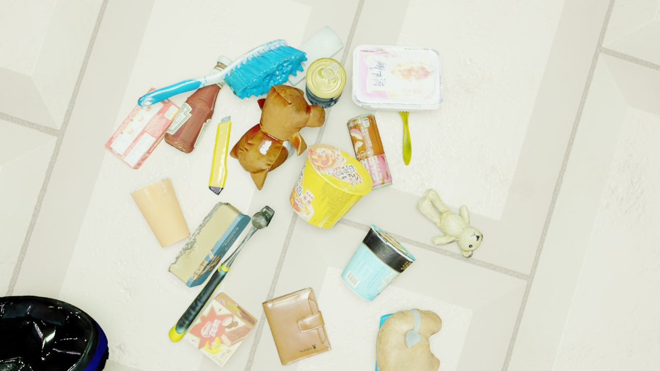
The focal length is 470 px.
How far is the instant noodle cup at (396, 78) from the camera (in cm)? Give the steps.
Endpoints: (352, 78), (441, 78)
Physical size: about 17.6 cm
Size in pixels = 441 - 352 = 89 px
Depth = focal length * physical size / size in pixels = 470 * 17.6 / 89 = 92.9 cm
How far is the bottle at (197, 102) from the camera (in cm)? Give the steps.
Endpoints: (227, 58), (175, 147)
Physical size: about 20.6 cm
Size in pixels = sqrt((227 - 175)^2 + (147 - 58)^2) = 103 px
Depth = focal length * physical size / size in pixels = 470 * 20.6 / 103 = 94.0 cm
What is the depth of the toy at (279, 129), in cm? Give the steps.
Endpoints: (252, 179), (323, 108)
Physical size: about 19.3 cm
Size in pixels = sqrt((323 - 252)^2 + (179 - 108)^2) = 100 px
Depth = focal length * physical size / size in pixels = 470 * 19.3 / 100 = 90.7 cm
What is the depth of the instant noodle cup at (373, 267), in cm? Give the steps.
Endpoints: (395, 240), (353, 292)
Physical size: about 13.0 cm
Size in pixels = sqrt((395 - 353)^2 + (292 - 240)^2) = 67 px
Depth = focal length * physical size / size in pixels = 470 * 13.0 / 67 = 91.2 cm
